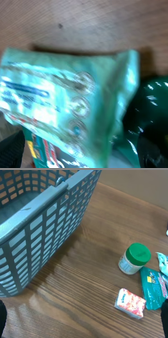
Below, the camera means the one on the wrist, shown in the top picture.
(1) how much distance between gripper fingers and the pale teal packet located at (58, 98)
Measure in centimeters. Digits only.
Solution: 2.9
